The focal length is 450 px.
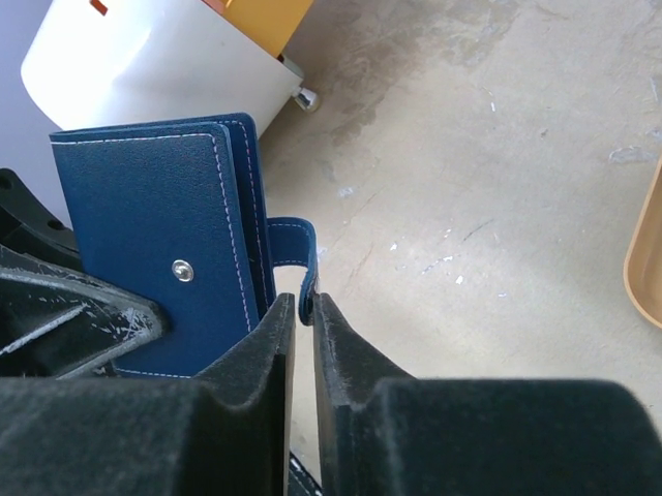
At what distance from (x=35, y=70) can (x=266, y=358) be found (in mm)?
440

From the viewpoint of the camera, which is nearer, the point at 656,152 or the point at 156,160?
the point at 156,160

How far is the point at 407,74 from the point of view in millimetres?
467

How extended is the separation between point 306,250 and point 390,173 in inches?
11.77

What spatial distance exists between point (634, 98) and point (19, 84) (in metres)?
0.67

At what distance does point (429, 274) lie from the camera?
1.318 feet

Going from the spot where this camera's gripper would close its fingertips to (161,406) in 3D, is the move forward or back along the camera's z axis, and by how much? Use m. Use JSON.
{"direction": "back", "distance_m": 0.117}

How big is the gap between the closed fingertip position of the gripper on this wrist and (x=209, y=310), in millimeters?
40

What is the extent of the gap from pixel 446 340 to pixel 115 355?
0.907 ft

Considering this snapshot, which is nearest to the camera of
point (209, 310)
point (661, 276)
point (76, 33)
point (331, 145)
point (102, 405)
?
point (102, 405)

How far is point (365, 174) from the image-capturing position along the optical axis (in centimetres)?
46.7

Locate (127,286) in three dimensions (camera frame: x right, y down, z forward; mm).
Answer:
(-80, 15, 172)

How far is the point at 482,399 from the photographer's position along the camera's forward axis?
0.112 feet

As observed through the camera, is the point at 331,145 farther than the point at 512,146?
Yes

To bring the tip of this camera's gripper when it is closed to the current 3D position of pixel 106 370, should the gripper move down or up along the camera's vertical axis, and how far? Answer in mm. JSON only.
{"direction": "down", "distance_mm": 35}

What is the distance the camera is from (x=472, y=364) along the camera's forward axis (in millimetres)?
364

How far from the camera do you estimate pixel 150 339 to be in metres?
0.17

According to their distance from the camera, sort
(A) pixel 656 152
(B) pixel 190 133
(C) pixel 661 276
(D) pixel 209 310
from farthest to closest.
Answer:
(A) pixel 656 152 → (C) pixel 661 276 → (D) pixel 209 310 → (B) pixel 190 133

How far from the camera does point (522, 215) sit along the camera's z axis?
0.37m

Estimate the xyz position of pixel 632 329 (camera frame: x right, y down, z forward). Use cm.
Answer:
(20.3, 5.5, 31.0)

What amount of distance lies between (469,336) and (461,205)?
0.372ft

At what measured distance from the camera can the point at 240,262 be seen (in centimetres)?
15.6

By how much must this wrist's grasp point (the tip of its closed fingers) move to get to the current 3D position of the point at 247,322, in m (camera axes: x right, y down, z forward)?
(-0.022, 0.010, 0.015)

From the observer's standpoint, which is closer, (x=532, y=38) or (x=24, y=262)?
(x=24, y=262)

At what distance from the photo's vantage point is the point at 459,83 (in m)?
0.43

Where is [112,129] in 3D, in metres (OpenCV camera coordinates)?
(-0.075, -0.041, 0.151)

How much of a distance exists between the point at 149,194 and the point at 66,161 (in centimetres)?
3.5
